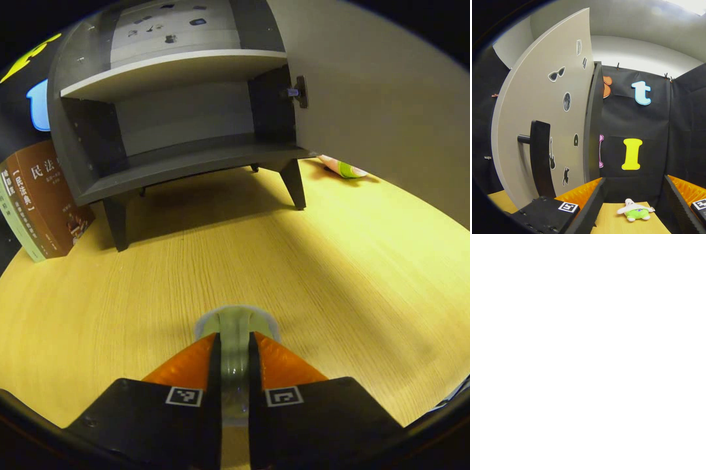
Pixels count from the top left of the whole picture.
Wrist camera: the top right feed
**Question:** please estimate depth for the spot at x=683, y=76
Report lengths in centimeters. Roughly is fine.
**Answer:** About 82 cm from the camera.

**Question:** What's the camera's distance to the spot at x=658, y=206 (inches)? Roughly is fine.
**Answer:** About 29 in from the camera.

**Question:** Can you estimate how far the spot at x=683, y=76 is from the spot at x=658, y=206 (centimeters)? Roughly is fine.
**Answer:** 165 cm or so.

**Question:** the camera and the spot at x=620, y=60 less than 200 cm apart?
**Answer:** Yes

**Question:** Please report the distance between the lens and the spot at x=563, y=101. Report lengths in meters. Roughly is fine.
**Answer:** 0.23 m, roughly.

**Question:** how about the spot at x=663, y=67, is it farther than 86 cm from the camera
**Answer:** Yes

